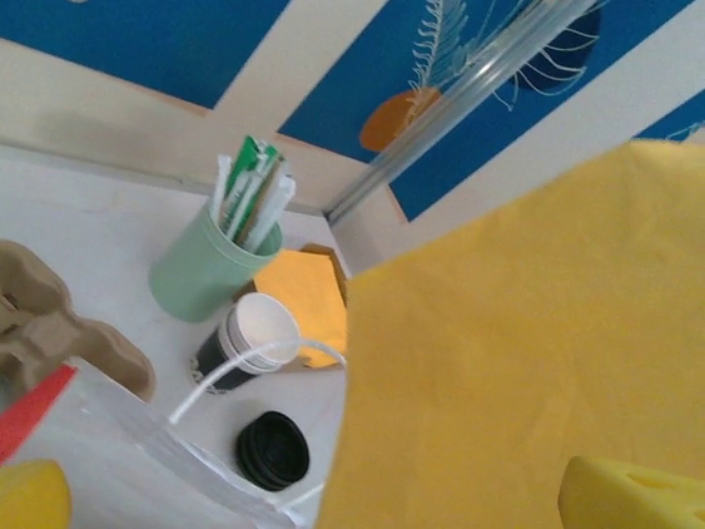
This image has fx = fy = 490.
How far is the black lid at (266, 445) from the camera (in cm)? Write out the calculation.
Actual size ~ 8.8 cm
Opposite edges: (251, 423), (294, 483)
Size in the image = sqrt((294 - 251)**2 + (483 - 423)**2) = 74 px
Distance from the camera = focal length * actual size / size in the image = 490 * 8.8 / 74 = 58.3 cm
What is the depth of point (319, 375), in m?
0.765
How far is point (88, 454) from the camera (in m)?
0.317
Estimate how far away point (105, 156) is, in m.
0.716
